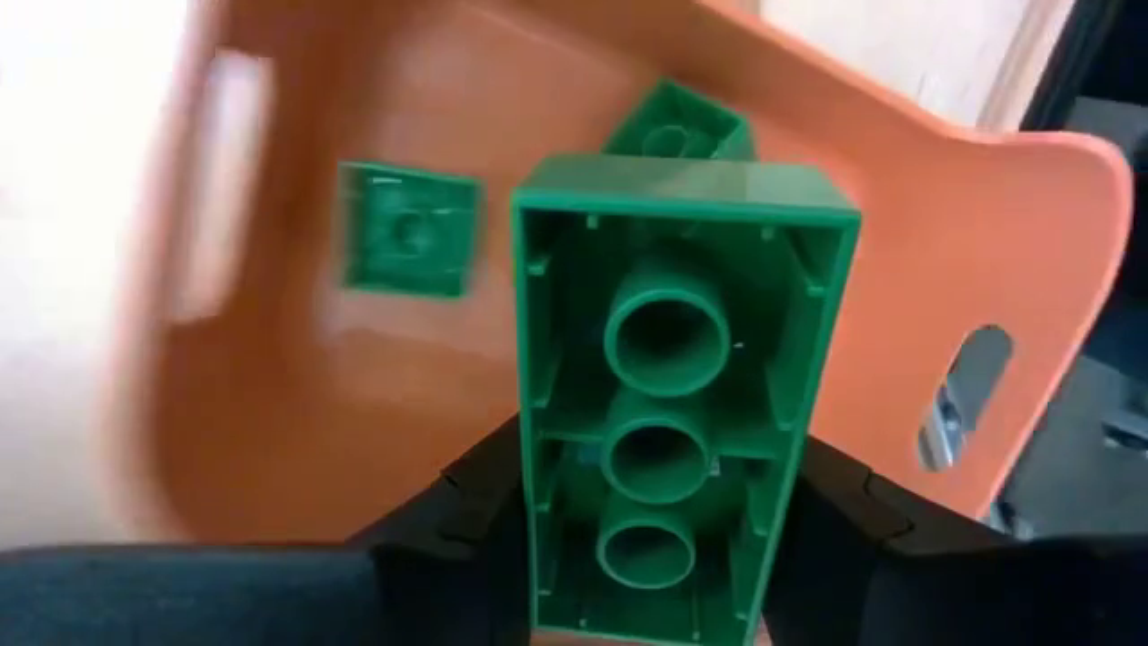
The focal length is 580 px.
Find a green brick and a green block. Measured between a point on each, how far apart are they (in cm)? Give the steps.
Green brick: at (684, 126), depth ≈ 16.8 cm
Green block: at (413, 207), depth ≈ 16.3 cm
Offset in the image plane ≈ 8.1 cm
Depth offset = 16.8 − 16.3 = 0.5 cm
Straight-line distance = √(offset in the image plane² + depth offset²) = √(8.1² + 0.5²) = 8.1 cm
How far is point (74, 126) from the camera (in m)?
0.141
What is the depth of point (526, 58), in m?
0.164
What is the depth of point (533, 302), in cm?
6.3
